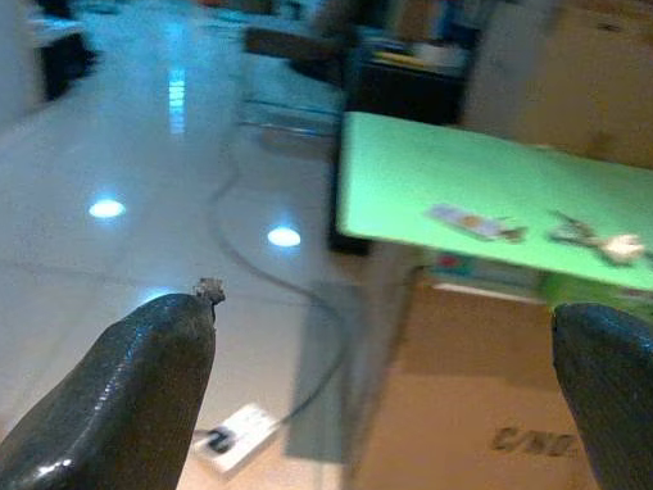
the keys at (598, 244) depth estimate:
56 centimeters
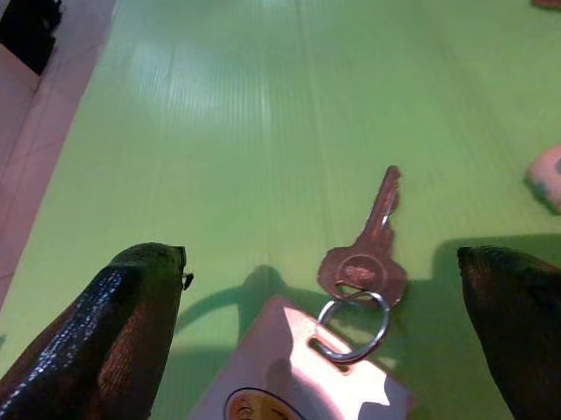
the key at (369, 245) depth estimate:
13 centimeters
